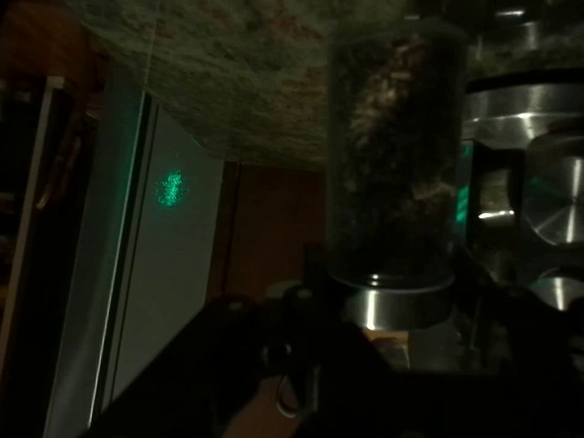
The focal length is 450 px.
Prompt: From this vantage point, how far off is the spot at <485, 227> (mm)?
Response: 284 millimetres

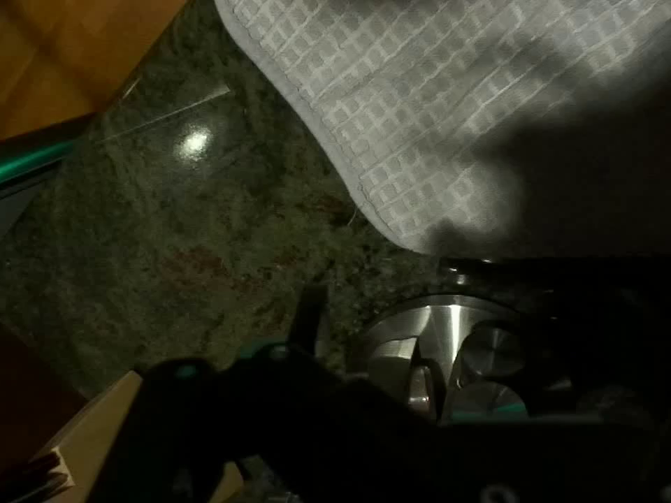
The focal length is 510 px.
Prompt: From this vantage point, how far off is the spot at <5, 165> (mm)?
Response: 751 millimetres

